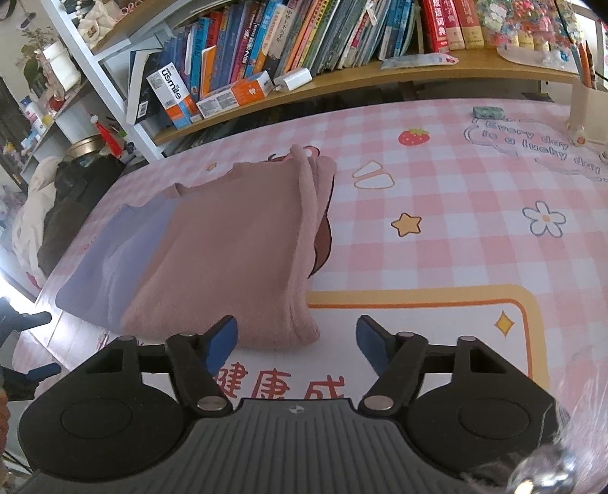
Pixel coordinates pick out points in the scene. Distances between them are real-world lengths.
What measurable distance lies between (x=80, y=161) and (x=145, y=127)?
0.349m

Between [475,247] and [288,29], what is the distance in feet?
1.535

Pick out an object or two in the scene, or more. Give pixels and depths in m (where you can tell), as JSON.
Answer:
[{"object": "cardboard holder", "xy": [587, 110]}, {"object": "checked pink table mat", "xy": [456, 228], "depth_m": 0.198}, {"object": "folded lavender cloth", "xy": [114, 258]}, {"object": "folded pink fleece garment", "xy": [232, 247]}, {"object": "small green eraser", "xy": [488, 111], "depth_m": 0.260}]

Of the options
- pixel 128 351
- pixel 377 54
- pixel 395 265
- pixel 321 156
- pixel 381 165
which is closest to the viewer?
pixel 128 351

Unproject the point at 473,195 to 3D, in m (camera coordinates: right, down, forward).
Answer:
(0.156, -0.051, 0.211)

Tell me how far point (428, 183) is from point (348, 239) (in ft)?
0.317

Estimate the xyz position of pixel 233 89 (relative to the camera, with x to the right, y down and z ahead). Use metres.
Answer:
(-0.114, -0.299, 0.448)

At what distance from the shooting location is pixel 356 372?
0.537 feet

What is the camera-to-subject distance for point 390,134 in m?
0.311

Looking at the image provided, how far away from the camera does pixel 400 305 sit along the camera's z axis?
0.592 ft

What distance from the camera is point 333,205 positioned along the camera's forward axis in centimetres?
26.7

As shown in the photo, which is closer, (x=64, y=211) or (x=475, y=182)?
(x=475, y=182)

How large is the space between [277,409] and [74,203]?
30.41 inches

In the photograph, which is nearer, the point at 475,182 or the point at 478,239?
the point at 478,239

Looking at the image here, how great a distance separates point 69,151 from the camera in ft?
2.068

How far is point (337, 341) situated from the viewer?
0.182 metres

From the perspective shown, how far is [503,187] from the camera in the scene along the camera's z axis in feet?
0.663

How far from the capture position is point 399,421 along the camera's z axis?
5.1 cm
